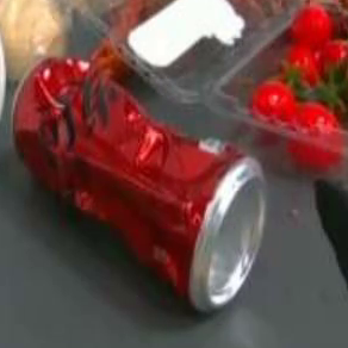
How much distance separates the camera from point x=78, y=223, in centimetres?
Around 31 centimetres
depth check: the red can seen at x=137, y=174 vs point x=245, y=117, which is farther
Point x=245, y=117
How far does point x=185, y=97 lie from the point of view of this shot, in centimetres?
Around 39 centimetres
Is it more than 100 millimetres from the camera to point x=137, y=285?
Yep
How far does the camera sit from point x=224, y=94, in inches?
Around 15 inches
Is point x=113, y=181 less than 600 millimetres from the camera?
Yep
